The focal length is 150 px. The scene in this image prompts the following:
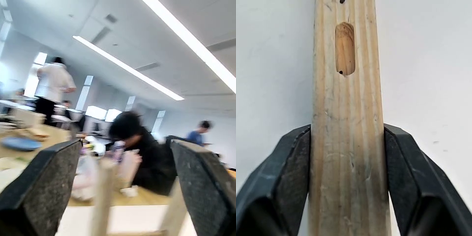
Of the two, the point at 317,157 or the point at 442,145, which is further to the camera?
the point at 442,145

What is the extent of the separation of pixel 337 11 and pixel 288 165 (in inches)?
3.77

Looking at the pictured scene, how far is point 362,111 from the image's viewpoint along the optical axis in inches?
3.30

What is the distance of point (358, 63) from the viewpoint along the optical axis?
0.09 meters

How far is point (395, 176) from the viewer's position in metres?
0.07

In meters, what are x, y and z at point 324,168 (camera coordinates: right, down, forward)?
(-0.015, 0.026, 0.075)

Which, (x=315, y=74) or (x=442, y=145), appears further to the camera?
(x=442, y=145)

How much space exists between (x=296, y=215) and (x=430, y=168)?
60mm

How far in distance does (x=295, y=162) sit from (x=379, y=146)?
4.2cm

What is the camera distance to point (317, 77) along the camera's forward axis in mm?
85

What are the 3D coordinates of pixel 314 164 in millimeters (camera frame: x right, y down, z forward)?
(-20, 24, 76)

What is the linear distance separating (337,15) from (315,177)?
9.8 centimetres

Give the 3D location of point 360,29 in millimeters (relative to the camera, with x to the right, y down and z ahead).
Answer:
(4, -55, 95)

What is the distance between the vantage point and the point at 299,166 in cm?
6.6

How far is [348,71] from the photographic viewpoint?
9.2cm

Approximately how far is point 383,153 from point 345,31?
80 millimetres

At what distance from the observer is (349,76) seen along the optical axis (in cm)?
8.8

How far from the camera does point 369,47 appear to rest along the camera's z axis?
0.307ft

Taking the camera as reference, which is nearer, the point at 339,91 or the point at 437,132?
the point at 339,91

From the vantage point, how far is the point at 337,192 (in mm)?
73
